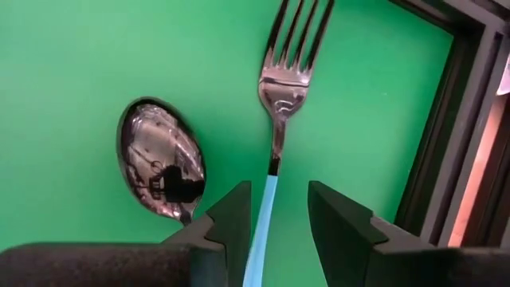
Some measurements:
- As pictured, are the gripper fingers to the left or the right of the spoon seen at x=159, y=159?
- right
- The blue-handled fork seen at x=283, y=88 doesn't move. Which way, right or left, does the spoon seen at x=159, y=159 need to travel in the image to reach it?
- right
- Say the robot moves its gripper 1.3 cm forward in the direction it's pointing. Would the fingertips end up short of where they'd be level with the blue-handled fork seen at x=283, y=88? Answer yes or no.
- yes
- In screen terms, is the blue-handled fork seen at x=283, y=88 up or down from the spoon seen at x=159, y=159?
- up
